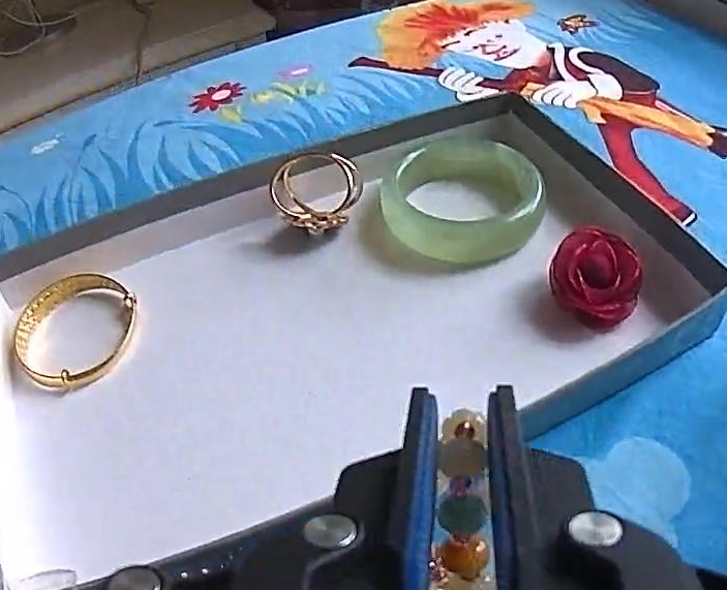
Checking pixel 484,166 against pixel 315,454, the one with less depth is pixel 315,454.
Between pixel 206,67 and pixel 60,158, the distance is 13.2cm.
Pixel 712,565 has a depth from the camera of 17.5cm.
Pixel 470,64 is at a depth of 41.8cm.
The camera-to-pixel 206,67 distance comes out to 44.6cm.
